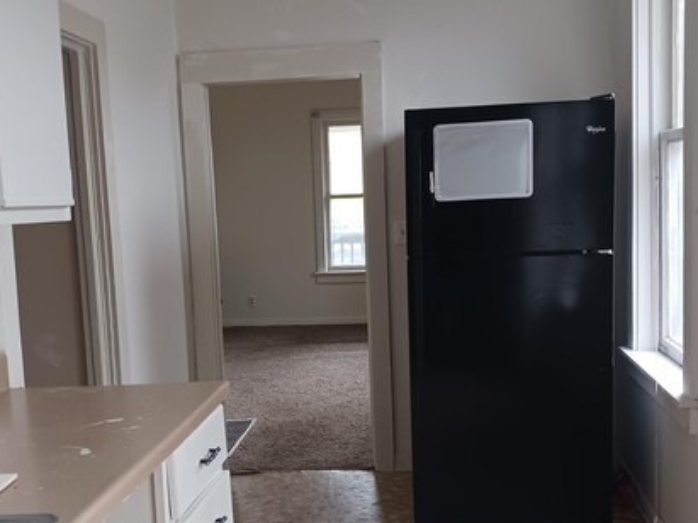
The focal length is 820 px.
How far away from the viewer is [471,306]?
2.98 metres

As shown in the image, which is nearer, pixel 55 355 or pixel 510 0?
pixel 55 355

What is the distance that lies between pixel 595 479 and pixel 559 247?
847 mm

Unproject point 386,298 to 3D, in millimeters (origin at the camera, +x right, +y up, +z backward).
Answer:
(168, -166, -3687)

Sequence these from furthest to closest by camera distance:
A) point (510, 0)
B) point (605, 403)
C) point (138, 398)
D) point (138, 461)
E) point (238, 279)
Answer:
point (238, 279)
point (510, 0)
point (605, 403)
point (138, 398)
point (138, 461)

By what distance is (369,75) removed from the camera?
3623 millimetres

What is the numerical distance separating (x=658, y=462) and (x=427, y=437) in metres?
0.82

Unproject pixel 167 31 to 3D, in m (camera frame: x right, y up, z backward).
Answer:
(-0.79, 1.00, -3.60)

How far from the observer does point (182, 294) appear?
3.69 m

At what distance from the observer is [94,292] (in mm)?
2860

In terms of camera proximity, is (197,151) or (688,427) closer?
(688,427)

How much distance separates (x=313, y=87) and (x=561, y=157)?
5.33m

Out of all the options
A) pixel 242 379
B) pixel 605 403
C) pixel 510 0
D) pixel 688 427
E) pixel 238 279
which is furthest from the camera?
pixel 238 279

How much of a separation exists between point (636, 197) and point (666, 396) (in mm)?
827

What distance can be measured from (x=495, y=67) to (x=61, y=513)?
9.49 feet

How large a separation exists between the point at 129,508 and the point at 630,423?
7.68ft

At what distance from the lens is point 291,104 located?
26.4 feet

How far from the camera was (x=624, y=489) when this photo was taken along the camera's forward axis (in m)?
3.39

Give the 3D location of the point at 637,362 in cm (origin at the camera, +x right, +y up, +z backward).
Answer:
(105, -37, -300)

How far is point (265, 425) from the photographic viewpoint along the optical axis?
4739 mm

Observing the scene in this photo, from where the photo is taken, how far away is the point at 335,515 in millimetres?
3266

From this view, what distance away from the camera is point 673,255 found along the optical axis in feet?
9.74
